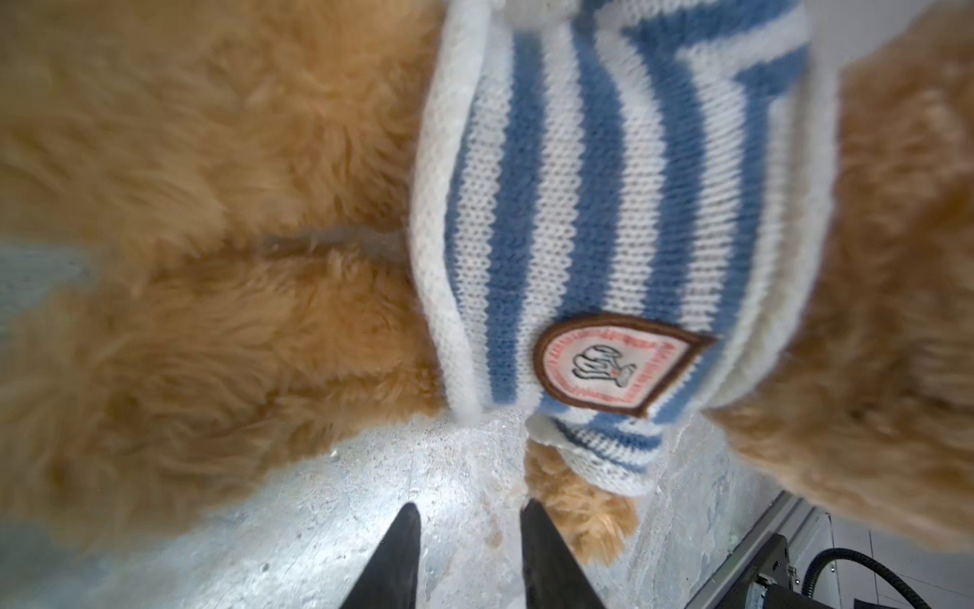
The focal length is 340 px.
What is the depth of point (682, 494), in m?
0.302
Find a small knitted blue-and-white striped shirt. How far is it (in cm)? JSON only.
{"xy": [627, 157], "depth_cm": 6.2}
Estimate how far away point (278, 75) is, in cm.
6.2
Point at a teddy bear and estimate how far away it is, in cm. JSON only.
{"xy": [296, 166], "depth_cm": 6.9}
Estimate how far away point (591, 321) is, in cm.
6.8
